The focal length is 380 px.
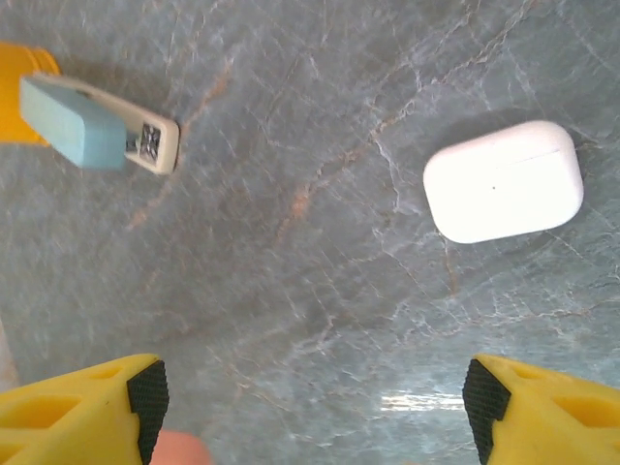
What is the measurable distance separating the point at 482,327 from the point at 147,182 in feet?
0.870

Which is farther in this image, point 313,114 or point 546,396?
point 313,114

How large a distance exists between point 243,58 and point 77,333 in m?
0.355

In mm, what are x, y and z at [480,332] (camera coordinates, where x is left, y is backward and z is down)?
(-83, -187, 51)

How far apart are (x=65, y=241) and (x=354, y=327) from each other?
0.336m

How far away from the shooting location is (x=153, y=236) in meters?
0.315

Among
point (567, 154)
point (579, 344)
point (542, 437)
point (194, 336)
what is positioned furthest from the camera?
point (194, 336)

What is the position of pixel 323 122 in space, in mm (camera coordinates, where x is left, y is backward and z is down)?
(-5, -216, -61)

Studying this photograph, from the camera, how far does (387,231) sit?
20.5cm

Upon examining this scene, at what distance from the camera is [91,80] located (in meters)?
0.328

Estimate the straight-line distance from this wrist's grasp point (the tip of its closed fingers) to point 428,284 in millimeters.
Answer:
120

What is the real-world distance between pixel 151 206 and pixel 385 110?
0.688 ft

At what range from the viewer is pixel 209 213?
10.85 inches

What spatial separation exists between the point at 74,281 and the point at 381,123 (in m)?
0.370

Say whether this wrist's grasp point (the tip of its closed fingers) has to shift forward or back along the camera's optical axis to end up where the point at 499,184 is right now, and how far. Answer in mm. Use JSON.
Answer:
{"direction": "forward", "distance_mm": 61}

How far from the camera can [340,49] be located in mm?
204

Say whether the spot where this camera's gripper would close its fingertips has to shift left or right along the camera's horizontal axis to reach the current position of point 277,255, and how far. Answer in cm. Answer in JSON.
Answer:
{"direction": "left", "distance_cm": 2.4}

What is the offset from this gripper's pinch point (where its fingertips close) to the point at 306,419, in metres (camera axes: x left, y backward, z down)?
(0.005, -0.163, 0.095)

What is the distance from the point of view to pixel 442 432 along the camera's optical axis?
20.6 centimetres

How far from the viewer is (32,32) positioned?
36.8 centimetres

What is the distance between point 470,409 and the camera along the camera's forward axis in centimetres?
9.0

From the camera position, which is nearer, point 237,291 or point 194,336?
point 237,291

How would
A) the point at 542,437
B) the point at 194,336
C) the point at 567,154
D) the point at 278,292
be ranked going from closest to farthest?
the point at 542,437, the point at 567,154, the point at 278,292, the point at 194,336

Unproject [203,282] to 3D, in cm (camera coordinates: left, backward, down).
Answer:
(8.4, -29.0, 4.1)

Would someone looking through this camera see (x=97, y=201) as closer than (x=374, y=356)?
No

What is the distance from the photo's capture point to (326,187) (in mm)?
221

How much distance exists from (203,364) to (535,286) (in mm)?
247
